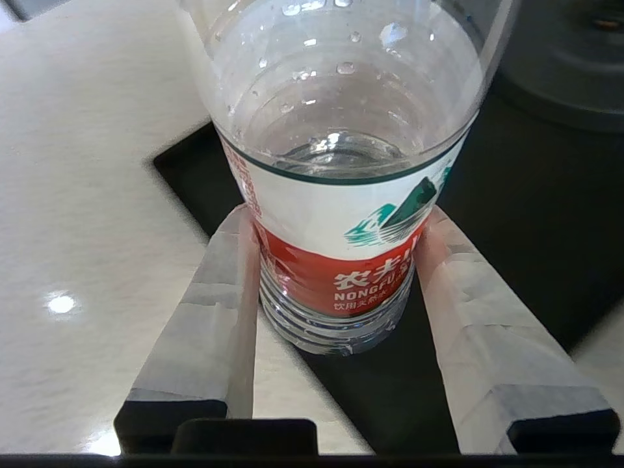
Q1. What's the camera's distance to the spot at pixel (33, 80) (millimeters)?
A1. 439 millimeters.

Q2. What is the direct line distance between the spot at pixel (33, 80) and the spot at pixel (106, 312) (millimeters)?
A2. 314 millimeters.

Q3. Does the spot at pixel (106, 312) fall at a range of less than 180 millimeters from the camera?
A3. No.

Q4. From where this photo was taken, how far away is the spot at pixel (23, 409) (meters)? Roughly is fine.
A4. 0.25 meters.

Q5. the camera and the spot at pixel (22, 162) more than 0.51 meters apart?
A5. No.

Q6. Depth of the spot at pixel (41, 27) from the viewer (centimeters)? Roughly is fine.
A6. 49 centimeters.

